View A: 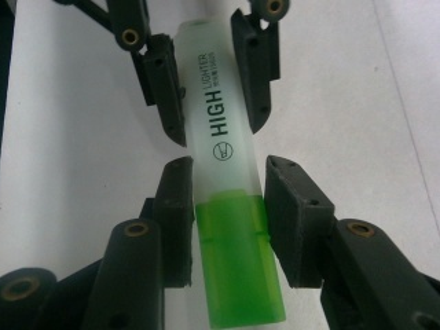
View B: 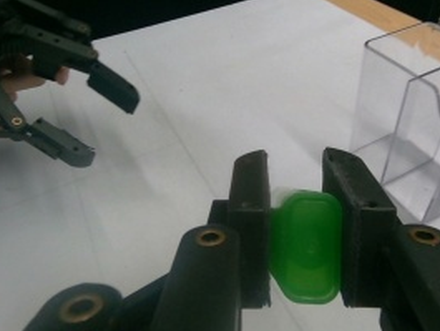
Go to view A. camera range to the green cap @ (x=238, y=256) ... 0.08 m
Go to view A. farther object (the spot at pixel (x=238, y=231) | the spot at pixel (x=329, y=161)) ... The spot at pixel (x=329, y=161)
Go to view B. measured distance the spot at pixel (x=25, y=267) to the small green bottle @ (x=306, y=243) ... 0.24 m
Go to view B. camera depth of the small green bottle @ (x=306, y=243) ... 0.08 m
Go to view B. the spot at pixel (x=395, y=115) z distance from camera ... 0.22 m
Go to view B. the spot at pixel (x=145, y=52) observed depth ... 0.45 m
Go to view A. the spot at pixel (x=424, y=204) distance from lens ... 0.14 m
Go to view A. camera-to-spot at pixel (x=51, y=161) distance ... 0.14 m
